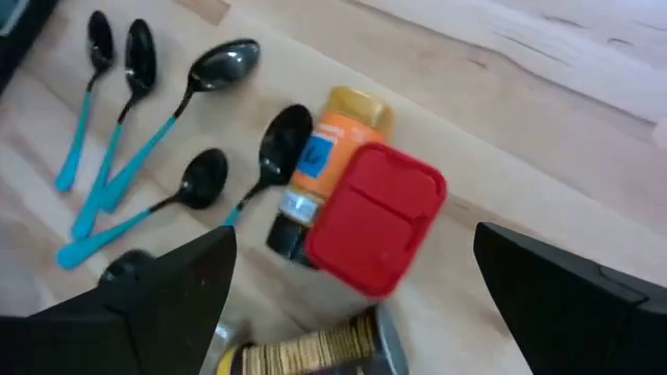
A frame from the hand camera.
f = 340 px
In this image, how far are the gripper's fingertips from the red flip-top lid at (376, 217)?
Roughly 4.7 cm.
